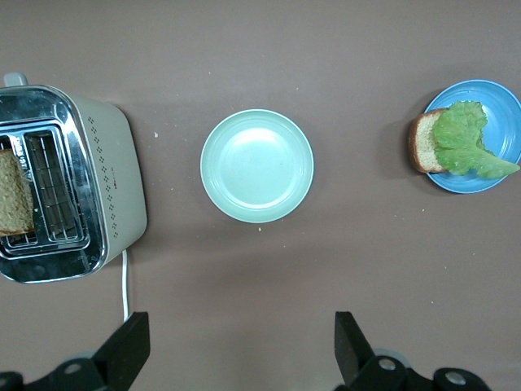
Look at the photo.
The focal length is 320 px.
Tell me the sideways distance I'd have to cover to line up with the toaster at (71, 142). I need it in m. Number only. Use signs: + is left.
+0.23
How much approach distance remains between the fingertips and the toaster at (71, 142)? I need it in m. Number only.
0.23
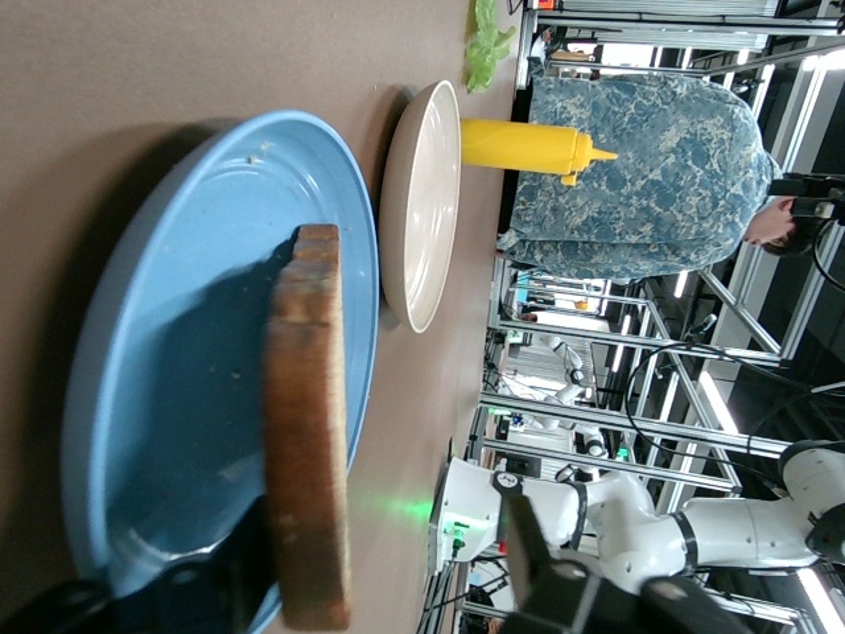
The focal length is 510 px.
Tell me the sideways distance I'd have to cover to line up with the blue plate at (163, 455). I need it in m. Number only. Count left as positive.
+0.07
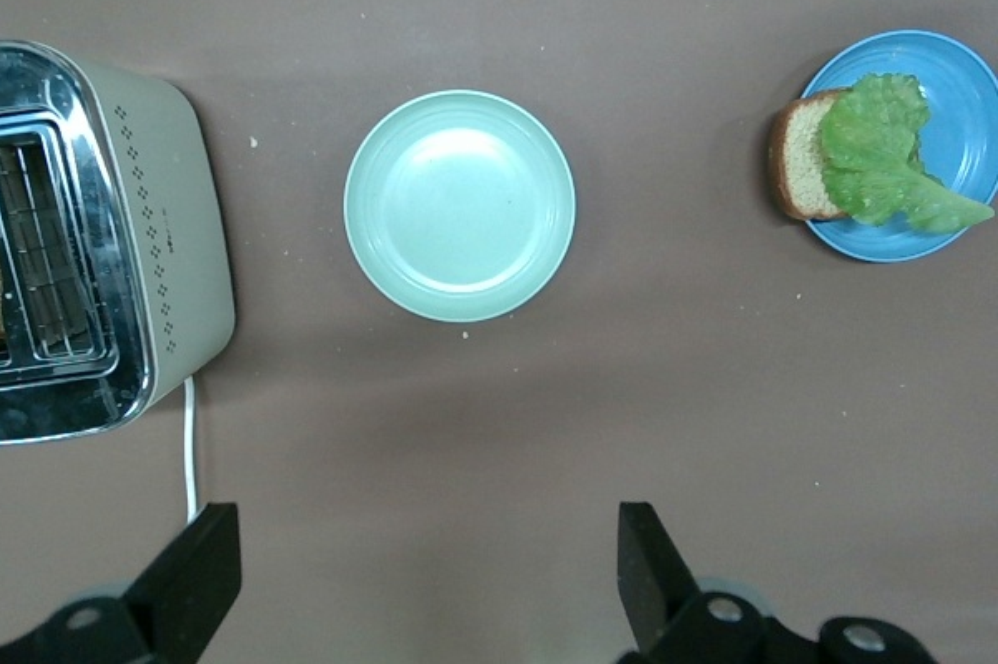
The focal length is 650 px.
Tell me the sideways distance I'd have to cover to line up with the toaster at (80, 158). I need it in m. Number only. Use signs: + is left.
+0.23
